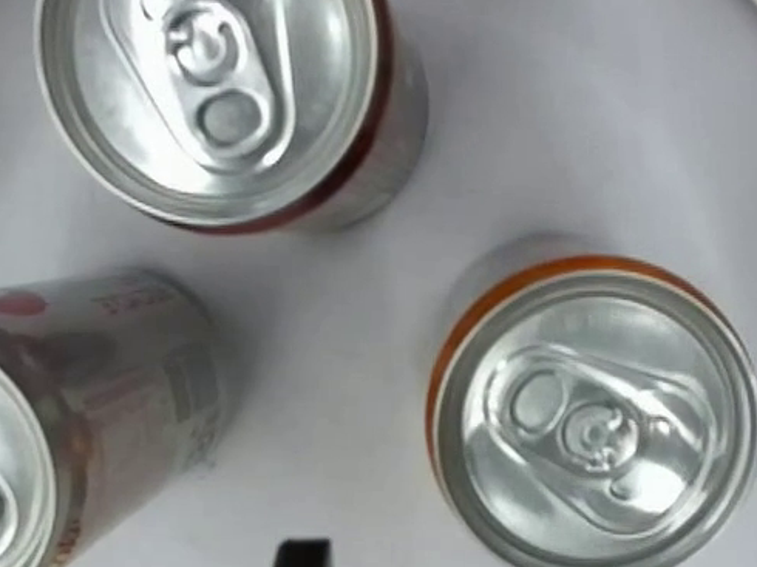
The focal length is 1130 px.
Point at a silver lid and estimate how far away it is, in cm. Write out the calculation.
Location: (212, 17)
Edges: (40, 67), (376, 67)
Span in the image = 376 - 40 = 336 px
Physical span ≈ 5.3 cm
Distance from the camera = focal length * physical span / span in the image = 1130 * 5.3 / 336 = 17.8 cm
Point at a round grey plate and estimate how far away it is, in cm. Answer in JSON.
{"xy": [638, 133], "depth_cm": 27.3}
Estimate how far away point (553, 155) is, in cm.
27.6
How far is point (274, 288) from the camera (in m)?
0.287
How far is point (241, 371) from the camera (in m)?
0.292
